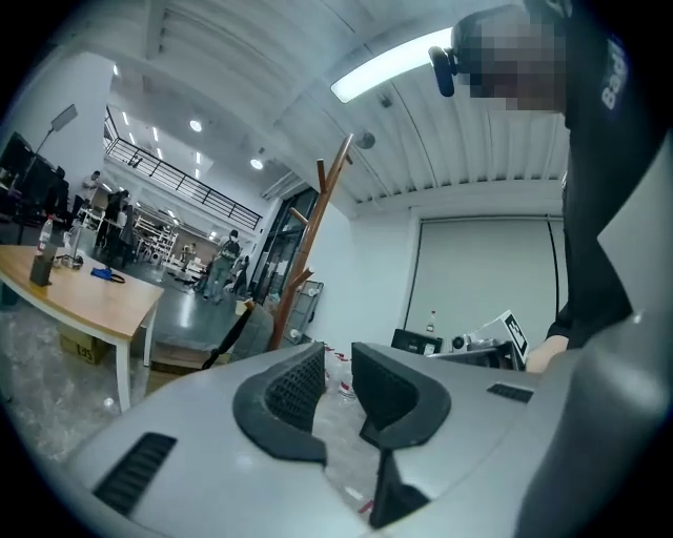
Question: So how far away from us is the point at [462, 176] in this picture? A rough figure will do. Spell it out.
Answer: one hundred fifty-two centimetres

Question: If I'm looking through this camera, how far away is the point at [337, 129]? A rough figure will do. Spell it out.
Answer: one hundred forty-seven centimetres

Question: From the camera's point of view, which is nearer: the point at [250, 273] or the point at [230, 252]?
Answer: the point at [230, 252]

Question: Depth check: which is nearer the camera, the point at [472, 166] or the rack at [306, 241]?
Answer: the rack at [306, 241]

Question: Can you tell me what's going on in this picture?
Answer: A fisheye view past a gripper's dark jaws shows a large workshop-like room with a wooden table, a wooden coat rack, a person standing close by on the right and more people in the background.

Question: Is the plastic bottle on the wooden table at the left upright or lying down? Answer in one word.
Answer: Upright

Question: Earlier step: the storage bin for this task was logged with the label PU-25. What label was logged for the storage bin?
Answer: PU-25

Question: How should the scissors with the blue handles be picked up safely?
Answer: Grip them by the blue handles with the blades closed and pointing away from people.

